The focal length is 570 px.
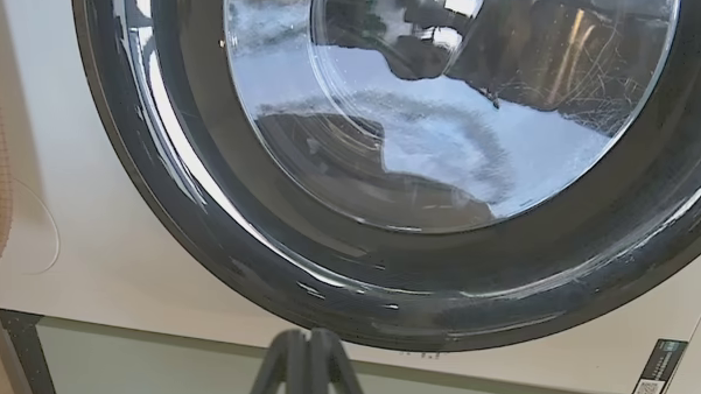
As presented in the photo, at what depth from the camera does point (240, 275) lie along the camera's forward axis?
0.467 meters

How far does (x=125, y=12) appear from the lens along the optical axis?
1.303 feet

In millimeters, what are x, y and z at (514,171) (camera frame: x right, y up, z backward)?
(123, 18, -447)

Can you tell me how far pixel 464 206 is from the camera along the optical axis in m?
0.457

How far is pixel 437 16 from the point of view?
1.406 feet

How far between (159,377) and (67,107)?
29.4 centimetres

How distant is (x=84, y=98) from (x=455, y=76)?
0.292m

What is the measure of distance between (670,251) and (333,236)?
240mm

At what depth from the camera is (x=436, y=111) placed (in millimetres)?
447

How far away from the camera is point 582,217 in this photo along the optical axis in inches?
17.03

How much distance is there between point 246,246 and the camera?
1.504ft

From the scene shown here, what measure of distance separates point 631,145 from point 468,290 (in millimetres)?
154

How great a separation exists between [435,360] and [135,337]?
11.96 inches

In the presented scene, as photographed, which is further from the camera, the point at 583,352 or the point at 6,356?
the point at 6,356

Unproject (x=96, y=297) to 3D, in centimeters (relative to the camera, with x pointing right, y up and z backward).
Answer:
(-25.4, -10.1, -55.5)

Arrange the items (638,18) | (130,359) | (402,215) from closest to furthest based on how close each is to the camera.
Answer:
1. (638,18)
2. (402,215)
3. (130,359)

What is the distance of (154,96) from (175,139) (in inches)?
1.33

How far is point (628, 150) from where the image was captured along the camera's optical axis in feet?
1.376

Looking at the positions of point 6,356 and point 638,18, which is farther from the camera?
point 6,356

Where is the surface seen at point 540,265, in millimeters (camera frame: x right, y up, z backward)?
(143, -52, -443)

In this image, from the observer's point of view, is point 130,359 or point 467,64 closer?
point 467,64

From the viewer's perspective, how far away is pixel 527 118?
17.30 inches

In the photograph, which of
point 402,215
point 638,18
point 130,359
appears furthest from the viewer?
point 130,359
